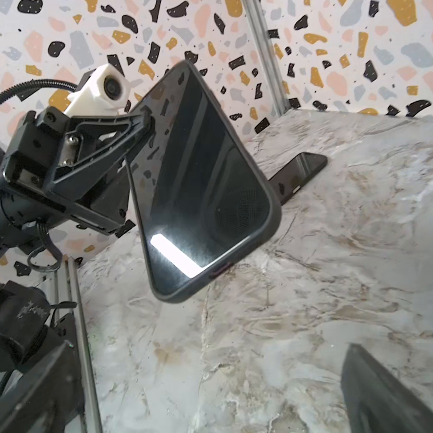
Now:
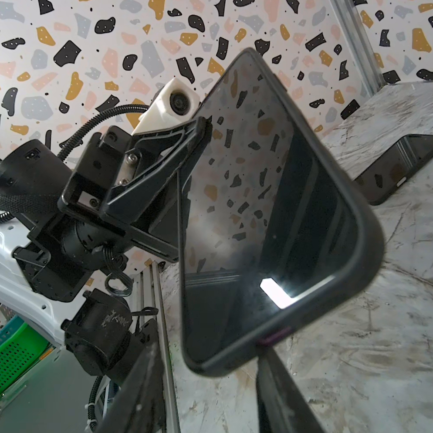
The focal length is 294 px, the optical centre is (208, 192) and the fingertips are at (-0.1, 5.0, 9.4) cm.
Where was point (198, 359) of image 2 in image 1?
[166, 292]
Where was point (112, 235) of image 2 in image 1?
[50, 210]
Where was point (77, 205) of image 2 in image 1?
[17, 183]
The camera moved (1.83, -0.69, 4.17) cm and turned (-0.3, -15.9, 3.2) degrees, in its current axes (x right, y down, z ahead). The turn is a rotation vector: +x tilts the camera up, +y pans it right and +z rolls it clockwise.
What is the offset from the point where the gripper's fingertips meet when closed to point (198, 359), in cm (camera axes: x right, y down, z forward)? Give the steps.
In image 1: (166, 292)
Lens distortion: small
Without the rotation = (166, 292) rotated by (0.3, 15.9, -3.2) degrees = (254, 290)
Disparity in y = 290 − 359 = -69 px
Pixels from centre = 290 − 192 = 98 px
Depth = (focal length × move down − pixels from centre × move ahead) / disparity = (294 × (-0.69) − 98 × 4.17) / (-69) = (-202.86 − 408.66) / (-69) = -611.52 / (-69) = 8.9 cm
Right of the camera ≈ -0.3 cm
Down from the camera ≈ 4.7 cm
Offset = (right, down, depth) − fingertips = (-0.3, 4.7, 8.9) − (-0.1, 5.0, 9.4) = (-0.2, -0.3, -0.5) cm
Between the fingers? yes
